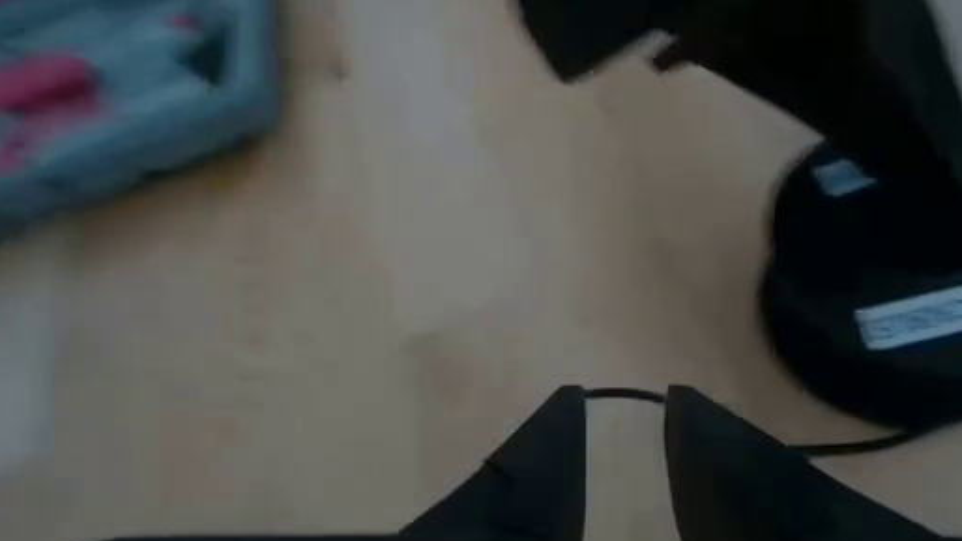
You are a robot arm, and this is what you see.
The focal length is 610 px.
If the hand keeps moving straight where it points, how far until the fingertips are level with the disc located at (938, 287)?
A: 19 cm B: 10 cm C: 5 cm D: 3 cm
D
lateral/vertical alignment correction for the disc located at (938, 287)
A: right: 7 cm, up: 1 cm B: left: 7 cm, up: 1 cm
A
